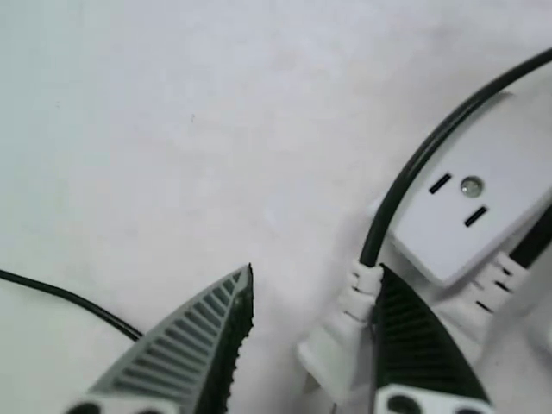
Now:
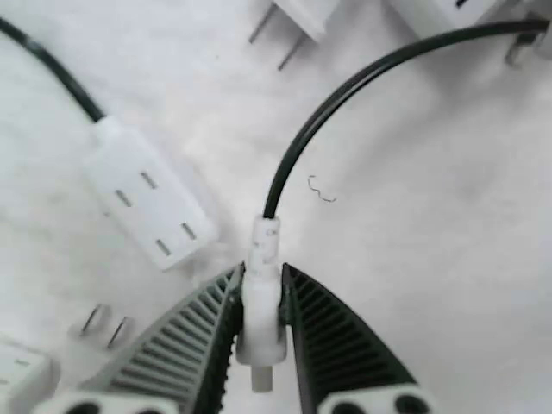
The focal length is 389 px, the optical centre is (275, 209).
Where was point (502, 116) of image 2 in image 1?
out of view
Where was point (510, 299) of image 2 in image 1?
out of view
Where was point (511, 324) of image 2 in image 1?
out of view
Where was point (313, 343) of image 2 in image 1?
on the gripper
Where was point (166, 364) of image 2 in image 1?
on the gripper
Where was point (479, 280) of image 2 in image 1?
out of view
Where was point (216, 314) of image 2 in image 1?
on the gripper
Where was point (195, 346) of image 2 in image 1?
on the gripper
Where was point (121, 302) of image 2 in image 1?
out of view
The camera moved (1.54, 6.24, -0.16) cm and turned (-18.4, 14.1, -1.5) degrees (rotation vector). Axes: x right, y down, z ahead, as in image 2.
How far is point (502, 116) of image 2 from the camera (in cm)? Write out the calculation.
Match in image 1: out of view, so can't triangulate
Depth by eye ≈ 13.7 cm
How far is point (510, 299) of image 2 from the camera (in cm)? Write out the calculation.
Match in image 1: out of view, so can't triangulate
Depth by eye ≈ 16.1 cm
